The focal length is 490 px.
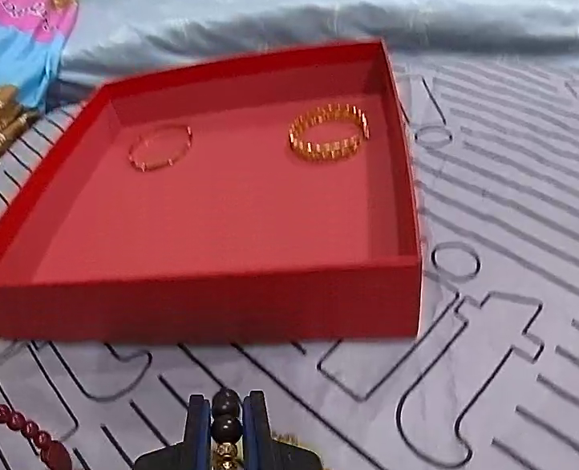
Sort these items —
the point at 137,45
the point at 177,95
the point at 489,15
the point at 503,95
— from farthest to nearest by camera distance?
the point at 137,45, the point at 489,15, the point at 177,95, the point at 503,95

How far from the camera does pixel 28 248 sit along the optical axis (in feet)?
0.956

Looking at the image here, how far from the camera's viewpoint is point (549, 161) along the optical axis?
0.959 feet

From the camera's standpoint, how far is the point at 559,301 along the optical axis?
8.49 inches

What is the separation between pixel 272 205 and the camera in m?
0.303

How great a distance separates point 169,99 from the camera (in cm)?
40.1

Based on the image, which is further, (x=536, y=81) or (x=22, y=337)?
(x=536, y=81)

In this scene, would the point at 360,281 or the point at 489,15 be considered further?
the point at 489,15

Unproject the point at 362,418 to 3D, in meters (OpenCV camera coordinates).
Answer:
(0.031, 0.074, 0.194)

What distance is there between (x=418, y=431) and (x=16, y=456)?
0.624 feet

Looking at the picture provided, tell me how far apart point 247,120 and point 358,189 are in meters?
0.131

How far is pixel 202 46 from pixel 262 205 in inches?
12.01

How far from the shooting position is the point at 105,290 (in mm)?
210

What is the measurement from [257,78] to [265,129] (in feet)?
0.155

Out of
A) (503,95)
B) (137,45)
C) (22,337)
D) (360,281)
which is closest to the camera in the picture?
(360,281)

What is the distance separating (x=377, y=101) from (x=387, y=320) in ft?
0.722

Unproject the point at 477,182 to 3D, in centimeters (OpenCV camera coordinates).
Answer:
(11.5, -3.4, 28.7)

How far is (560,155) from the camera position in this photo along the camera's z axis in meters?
0.295

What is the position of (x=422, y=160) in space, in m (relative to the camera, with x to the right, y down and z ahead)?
(0.086, -0.049, 0.313)

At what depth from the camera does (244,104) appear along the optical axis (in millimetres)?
400

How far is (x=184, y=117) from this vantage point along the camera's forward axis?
41.0 centimetres

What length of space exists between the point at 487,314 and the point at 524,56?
14.37 inches

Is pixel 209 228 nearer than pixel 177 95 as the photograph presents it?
Yes
